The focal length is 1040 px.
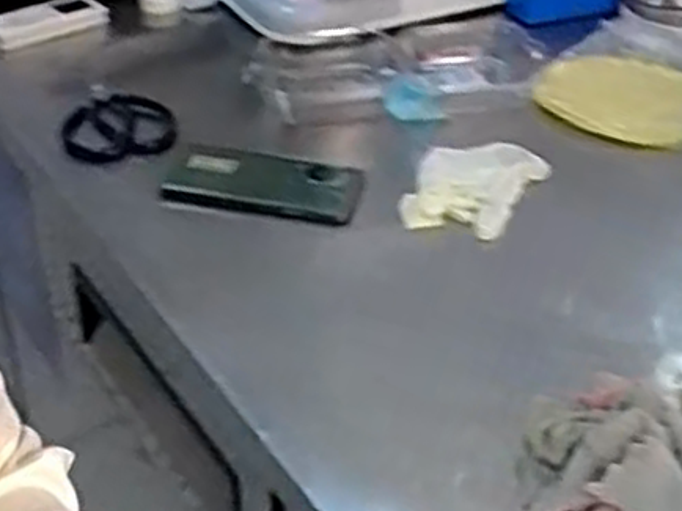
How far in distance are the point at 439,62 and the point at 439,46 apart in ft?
0.10

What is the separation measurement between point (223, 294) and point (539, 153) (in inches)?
14.28

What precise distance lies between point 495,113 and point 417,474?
0.46m

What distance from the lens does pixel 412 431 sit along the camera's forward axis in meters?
0.71

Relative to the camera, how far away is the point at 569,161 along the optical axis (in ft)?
3.27

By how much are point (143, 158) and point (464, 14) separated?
42.1 cm

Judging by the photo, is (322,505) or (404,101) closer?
(322,505)

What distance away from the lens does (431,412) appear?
730 millimetres

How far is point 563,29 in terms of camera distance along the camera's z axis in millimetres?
1157

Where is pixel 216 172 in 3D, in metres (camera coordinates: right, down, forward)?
(-0.107, -0.073, 0.920)

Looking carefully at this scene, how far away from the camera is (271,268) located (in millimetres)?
852

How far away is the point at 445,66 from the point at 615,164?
211mm

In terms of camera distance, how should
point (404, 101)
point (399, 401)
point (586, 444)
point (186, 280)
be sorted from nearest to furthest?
1. point (586, 444)
2. point (399, 401)
3. point (186, 280)
4. point (404, 101)

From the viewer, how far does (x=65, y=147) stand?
96.2 centimetres

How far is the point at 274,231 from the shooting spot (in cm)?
88.5

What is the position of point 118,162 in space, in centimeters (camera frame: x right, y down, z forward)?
(-19.5, -8.2, 94.6)

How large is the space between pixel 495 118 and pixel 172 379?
0.41m

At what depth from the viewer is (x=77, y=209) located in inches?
35.16

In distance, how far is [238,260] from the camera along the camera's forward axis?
85.3 cm

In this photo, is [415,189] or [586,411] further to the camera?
[415,189]

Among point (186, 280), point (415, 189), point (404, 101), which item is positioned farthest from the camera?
point (404, 101)

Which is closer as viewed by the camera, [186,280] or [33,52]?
[186,280]

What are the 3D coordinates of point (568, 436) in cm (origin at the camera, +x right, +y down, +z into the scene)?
(14.3, 11.4, 65.3)
